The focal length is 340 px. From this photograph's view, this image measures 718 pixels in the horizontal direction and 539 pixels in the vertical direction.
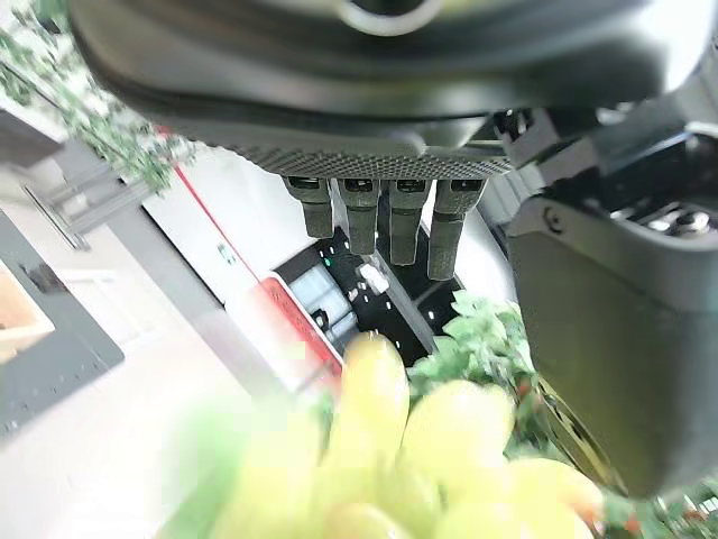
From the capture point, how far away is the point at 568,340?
0.074 metres

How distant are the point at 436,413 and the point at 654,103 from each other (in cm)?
9.4

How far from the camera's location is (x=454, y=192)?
0.125 meters

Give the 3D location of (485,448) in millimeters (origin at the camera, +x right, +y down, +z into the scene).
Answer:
(32, 50, 100)

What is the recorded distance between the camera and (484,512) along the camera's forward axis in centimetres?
8.5

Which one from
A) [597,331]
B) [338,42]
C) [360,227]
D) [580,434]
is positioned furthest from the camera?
[360,227]

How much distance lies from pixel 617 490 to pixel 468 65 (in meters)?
0.108

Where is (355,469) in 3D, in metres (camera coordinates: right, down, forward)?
(-0.007, 0.057, 0.102)

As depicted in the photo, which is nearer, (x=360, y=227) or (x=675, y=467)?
(x=675, y=467)

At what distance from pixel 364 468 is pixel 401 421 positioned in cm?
1.8

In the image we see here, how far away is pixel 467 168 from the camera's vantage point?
0.285 ft

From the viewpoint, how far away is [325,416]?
0.393 ft

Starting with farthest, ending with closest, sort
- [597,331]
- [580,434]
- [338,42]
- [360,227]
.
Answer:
[360,227]
[580,434]
[597,331]
[338,42]

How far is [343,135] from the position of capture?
2.19 inches

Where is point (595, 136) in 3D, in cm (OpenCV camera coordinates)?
(3.3, -2.2, 5.1)

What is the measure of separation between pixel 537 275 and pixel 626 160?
0.027 meters

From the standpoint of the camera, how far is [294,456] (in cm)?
10.8

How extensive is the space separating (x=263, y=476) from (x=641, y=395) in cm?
10.3

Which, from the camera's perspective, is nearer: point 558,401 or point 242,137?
point 242,137

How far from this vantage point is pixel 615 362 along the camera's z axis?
6.4 centimetres

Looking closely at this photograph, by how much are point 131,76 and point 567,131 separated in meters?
0.066

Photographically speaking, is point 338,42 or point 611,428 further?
point 611,428

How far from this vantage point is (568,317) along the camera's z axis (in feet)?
0.229
